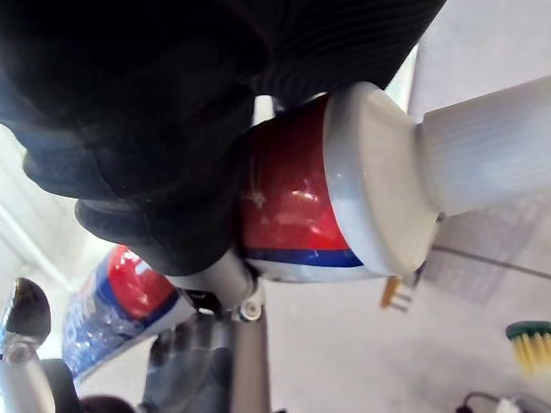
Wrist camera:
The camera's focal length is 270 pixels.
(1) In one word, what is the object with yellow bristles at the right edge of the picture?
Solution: Brush
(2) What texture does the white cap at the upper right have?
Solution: It has fine ridges running along its side.
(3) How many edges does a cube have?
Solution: Twelve edges
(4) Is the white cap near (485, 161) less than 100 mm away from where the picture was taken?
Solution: yes
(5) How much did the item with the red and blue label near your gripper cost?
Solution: I can't tell its price from the photo.
